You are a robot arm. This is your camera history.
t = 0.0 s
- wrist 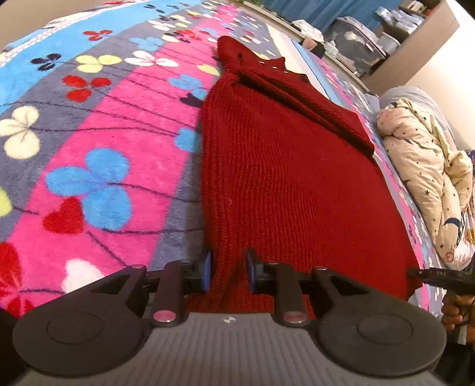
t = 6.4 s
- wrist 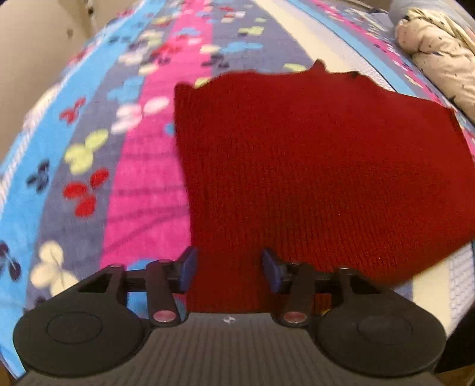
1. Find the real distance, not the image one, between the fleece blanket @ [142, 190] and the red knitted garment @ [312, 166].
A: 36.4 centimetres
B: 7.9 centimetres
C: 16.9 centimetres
C
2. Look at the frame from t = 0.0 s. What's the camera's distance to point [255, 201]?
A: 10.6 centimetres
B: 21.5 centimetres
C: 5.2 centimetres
B
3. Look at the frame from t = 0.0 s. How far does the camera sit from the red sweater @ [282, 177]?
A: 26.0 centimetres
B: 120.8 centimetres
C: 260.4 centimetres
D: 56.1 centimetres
A
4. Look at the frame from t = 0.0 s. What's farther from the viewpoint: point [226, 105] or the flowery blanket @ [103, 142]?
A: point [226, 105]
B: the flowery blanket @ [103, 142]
A
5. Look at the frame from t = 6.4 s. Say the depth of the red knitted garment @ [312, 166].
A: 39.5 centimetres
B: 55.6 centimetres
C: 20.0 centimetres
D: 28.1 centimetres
C
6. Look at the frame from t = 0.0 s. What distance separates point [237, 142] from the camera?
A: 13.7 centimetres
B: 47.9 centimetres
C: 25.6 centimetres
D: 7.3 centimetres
C
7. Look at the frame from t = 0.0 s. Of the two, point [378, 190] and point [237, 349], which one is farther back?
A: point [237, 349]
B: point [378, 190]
B
